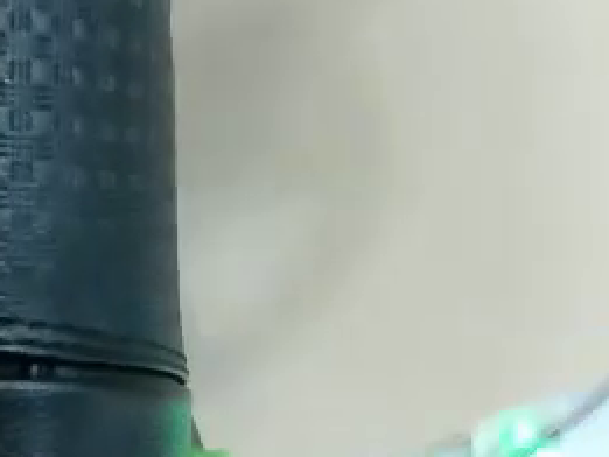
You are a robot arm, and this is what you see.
Query: From where this photo was taken, how far away is the spot at pixel (488, 194)?
Result: The camera's distance to the spot at pixel (488, 194) comes out to 0.279 metres.
Query: Relative to the spot at pixel (248, 134), how far back does the spot at pixel (598, 197) sit?
Result: The camera's distance to the spot at pixel (598, 197) is greater than its distance to the spot at pixel (248, 134) by 0.056 metres.
Query: So how far away from us is the spot at pixel (533, 280) in this picture?
Result: Along the camera's viewing axis, the spot at pixel (533, 280) is 0.305 metres out.
Query: Which one's further back, the spot at pixel (68, 134) or the spot at pixel (362, 278)?
Result: Given the spot at pixel (68, 134) and the spot at pixel (362, 278), the farther one from the lens is the spot at pixel (362, 278).
Query: If I'm looking through this camera, how far away is the spot at pixel (519, 12)?
Result: In this image, the depth of the spot at pixel (519, 12) is roughly 0.249 metres.
